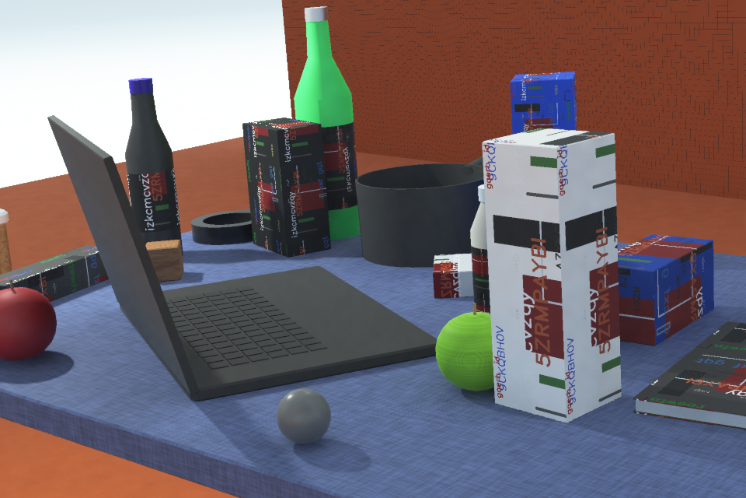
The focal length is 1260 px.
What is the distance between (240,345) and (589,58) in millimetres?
4119

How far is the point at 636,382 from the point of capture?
3.500 ft

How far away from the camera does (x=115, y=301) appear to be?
1443mm

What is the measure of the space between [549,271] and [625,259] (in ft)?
0.79

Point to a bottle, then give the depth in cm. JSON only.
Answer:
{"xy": [336, 120], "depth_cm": 164.0}

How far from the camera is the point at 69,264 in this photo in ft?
4.87

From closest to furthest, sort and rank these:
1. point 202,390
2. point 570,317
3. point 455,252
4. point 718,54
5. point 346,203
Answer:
point 570,317 < point 202,390 < point 455,252 < point 346,203 < point 718,54

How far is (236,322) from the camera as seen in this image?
4.197ft

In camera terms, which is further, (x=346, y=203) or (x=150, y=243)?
(x=346, y=203)

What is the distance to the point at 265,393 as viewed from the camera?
1.10m

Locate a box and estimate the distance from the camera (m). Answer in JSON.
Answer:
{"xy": [664, 286], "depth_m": 1.158}

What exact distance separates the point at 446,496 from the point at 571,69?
14.687ft

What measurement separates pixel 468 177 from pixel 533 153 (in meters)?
0.66

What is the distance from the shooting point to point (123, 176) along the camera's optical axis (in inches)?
243.22

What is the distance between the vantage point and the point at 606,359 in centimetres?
101.4

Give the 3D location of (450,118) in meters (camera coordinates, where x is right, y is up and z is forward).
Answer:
(0.356, 0.599, 5.815)

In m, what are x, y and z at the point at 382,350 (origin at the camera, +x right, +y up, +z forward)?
(0.009, -0.093, 1.160)

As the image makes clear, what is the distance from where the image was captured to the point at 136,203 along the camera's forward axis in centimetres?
160.5

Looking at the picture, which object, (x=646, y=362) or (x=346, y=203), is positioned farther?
(x=346, y=203)
